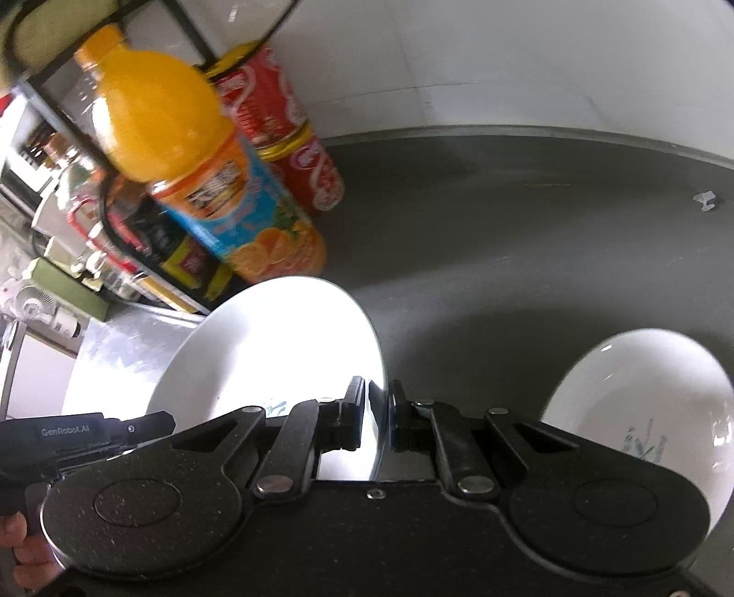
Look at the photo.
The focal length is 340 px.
Query: Depth comparison between point 589,504 and point 479,72: which is farther?
Result: Point 479,72, I'd say.
Query: What's the range from the camera to point 271,178?
Result: Maybe 0.234 m.
Query: Estimate the camera's range to point 511,427.
Result: 0.077 m.
Query: How far into the scene is point 222,551, counting from the camera?
Result: Point 222,551 sits about 0.037 m away.
Query: Find the distance between point 95,362 and the camera.
Result: Point 95,362 sits about 0.406 m away.
Query: What's the depth of point 424,418 in this frame?
Result: Maybe 0.097 m.
Query: What is the true 3D distance from point 271,178 to point 479,72?
Result: About 0.198 m apart.
